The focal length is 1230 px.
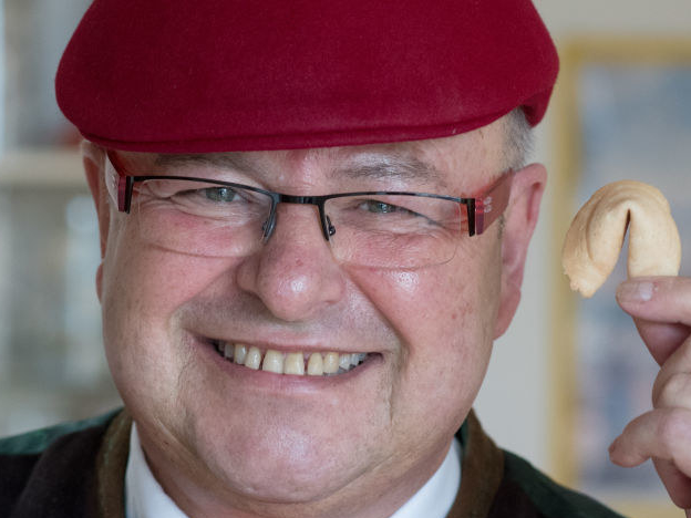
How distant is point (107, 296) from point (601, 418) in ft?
6.80

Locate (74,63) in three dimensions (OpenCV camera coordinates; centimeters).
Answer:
(-27, -20, 124)

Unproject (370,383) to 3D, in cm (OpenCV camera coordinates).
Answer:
(2, 12, 116)

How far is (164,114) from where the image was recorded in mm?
1111

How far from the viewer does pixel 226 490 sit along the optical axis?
3.91 feet

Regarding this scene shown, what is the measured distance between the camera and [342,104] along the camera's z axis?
3.49 ft

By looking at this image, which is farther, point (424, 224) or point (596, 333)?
point (596, 333)

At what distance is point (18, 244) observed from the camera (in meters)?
2.67

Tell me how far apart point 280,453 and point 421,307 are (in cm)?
19

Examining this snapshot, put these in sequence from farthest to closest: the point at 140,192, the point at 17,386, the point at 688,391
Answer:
the point at 17,386
the point at 140,192
the point at 688,391

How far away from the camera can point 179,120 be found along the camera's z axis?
1.10 metres

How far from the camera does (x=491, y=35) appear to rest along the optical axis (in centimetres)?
117

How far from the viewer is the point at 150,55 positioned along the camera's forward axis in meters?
1.13

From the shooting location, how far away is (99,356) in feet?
8.84

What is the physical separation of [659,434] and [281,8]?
483mm

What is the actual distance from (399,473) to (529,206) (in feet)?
1.12

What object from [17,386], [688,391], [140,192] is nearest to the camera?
[688,391]

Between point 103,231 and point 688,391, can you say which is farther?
point 103,231

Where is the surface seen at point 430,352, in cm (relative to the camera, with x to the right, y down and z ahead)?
(8, 9, 117)

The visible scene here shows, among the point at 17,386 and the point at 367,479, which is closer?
the point at 367,479

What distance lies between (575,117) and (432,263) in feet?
6.34

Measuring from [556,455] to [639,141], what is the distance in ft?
2.62

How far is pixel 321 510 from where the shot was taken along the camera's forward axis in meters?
1.19
